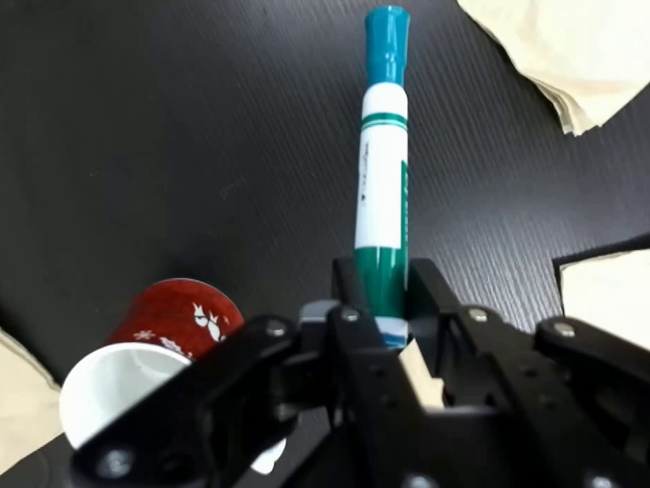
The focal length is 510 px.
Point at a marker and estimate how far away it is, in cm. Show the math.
Position in the image: (382, 201)
Opposite edges: (359, 176), (407, 176)
Apparent size = 407 - 359 = 48 px
Actual size ≈ 1.7 cm
Distance from the camera = focal length * actual size / apparent size = 510 * 1.7 / 48 = 18.1 cm
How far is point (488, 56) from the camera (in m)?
0.31
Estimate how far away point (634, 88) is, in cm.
30.4
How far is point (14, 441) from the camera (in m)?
0.40
